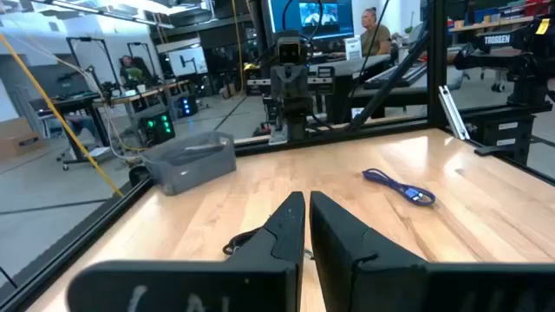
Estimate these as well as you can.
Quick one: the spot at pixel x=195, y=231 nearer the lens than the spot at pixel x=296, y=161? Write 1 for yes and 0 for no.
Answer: 1
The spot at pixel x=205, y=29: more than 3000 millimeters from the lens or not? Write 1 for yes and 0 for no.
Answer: 1
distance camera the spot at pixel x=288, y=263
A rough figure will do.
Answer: approx. 57 millimeters
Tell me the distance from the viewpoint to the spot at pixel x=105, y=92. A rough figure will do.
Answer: approx. 4223 millimeters
